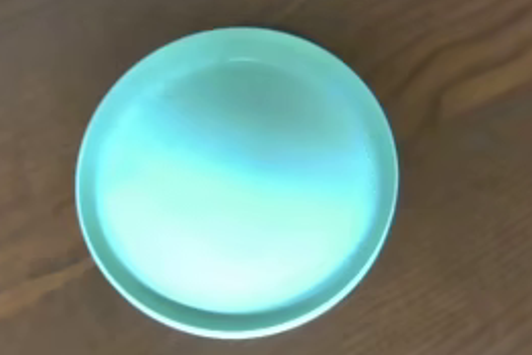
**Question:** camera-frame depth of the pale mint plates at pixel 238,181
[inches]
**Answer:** About 15.7 inches from the camera.

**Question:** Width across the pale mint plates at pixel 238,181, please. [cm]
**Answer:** 19.0 centimetres, roughly.

